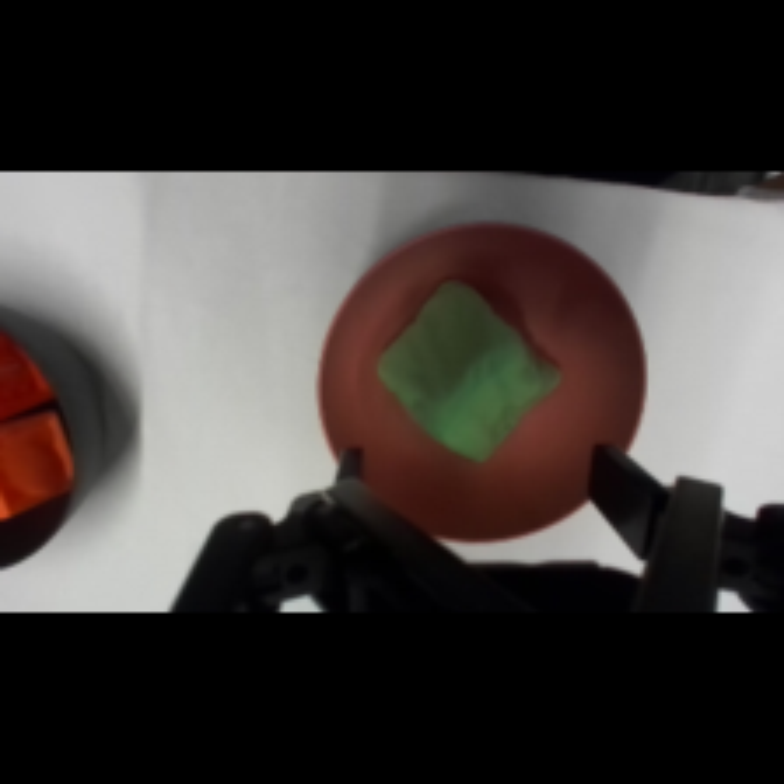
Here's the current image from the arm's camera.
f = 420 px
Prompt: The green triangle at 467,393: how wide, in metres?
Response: ~0.091 metres

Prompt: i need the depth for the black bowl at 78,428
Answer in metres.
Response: ~0.246 metres

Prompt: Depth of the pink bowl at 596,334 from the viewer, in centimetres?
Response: ~24.3 centimetres

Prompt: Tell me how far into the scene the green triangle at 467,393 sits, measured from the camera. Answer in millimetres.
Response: ~240 millimetres

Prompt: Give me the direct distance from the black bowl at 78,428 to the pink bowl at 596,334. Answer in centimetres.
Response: ~30.5 centimetres

